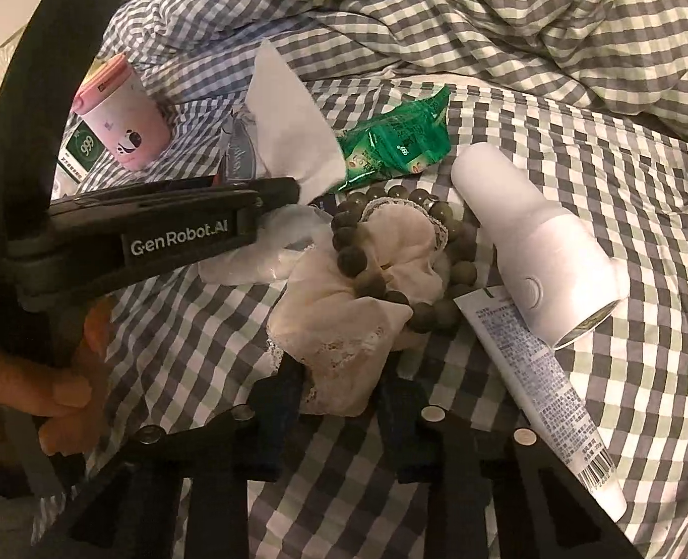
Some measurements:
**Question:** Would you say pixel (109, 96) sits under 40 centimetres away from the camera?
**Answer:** yes

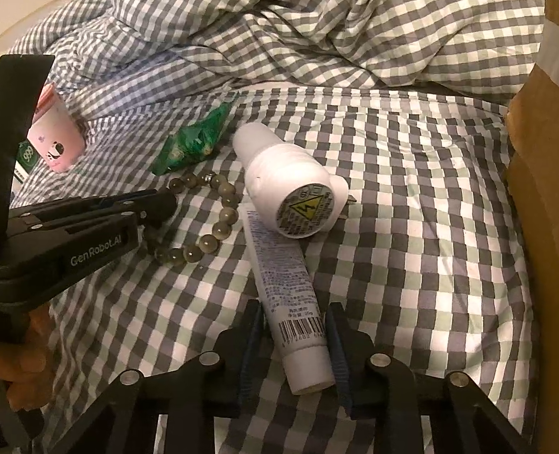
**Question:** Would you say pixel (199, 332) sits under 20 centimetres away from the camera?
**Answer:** yes

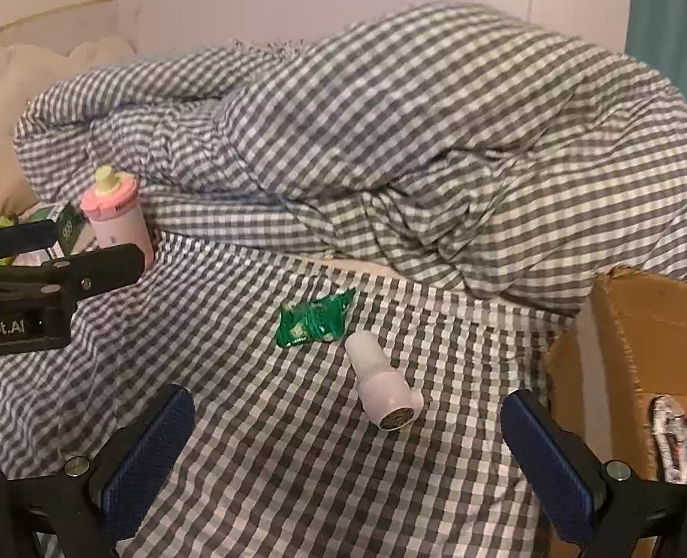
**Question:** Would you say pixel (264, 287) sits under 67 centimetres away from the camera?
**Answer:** yes

